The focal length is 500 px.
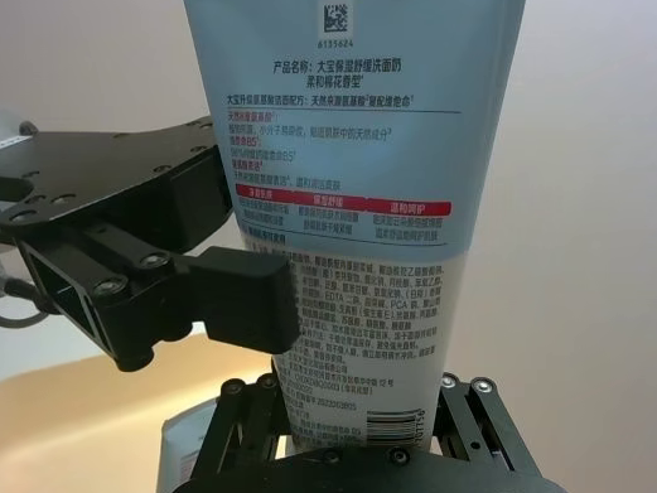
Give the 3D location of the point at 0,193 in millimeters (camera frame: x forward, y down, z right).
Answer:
(140, -15, -94)

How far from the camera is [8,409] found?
0.424m

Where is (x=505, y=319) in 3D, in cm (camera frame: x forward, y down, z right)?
(42.1, 6.2, 15.0)

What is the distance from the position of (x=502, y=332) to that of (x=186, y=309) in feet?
1.209

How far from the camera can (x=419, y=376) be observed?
0.404ft

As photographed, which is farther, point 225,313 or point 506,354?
point 506,354

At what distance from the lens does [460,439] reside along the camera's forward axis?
13.5 centimetres

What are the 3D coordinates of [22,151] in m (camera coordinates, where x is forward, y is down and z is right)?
(0.161, -0.031, -0.101)

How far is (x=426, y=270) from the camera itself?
4.31 inches

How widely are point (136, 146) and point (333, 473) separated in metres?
0.111

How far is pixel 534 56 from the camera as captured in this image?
15.42 inches

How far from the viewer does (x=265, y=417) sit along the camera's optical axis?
0.142 m

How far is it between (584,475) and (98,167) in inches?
15.93

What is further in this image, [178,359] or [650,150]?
[178,359]

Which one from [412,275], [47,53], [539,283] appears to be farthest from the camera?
[47,53]

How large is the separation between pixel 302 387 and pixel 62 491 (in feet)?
1.307

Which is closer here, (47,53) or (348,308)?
(348,308)

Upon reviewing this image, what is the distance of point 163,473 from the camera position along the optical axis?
11.75 inches

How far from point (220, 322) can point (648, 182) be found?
33.8 cm

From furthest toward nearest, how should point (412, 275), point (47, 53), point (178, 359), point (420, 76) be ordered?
point (47, 53), point (178, 359), point (412, 275), point (420, 76)

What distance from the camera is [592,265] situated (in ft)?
1.203

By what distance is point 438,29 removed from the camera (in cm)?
8.6
